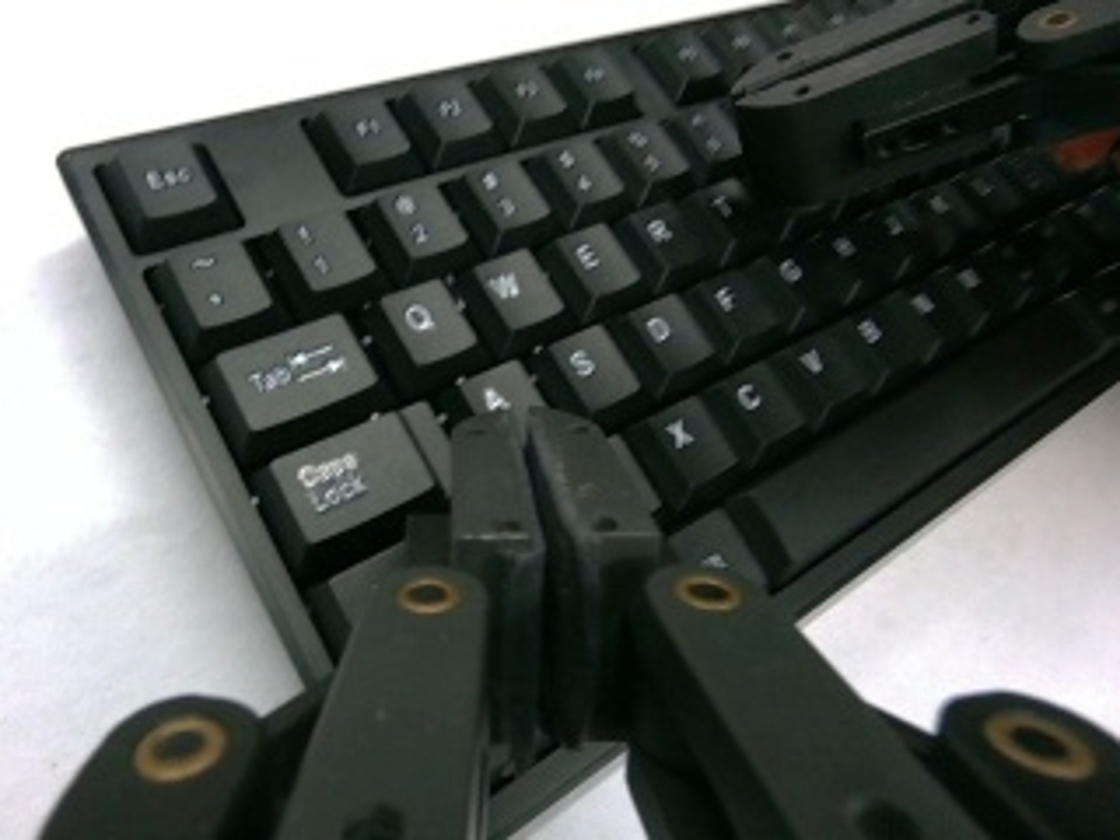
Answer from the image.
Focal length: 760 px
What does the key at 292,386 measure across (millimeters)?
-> 24 mm
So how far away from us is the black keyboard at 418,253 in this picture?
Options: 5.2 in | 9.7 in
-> 5.2 in
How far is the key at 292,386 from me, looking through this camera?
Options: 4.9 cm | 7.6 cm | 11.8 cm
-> 11.8 cm
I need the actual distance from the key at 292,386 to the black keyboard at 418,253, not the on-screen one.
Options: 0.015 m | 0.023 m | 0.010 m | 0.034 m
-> 0.034 m
